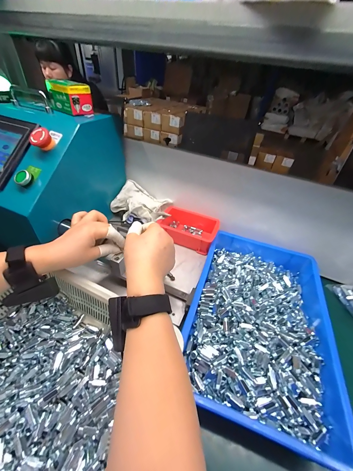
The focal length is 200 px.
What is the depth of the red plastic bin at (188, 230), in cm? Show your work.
Edge pixels: (157, 220), (211, 242)
True span ≈ 15.8 cm
Apparent span = sqrt((211 - 157)^2 + (242 - 220)^2) = 58 px
Depth = focal length * true span / apparent span = 200 * 15.8 / 58 = 54.5 cm
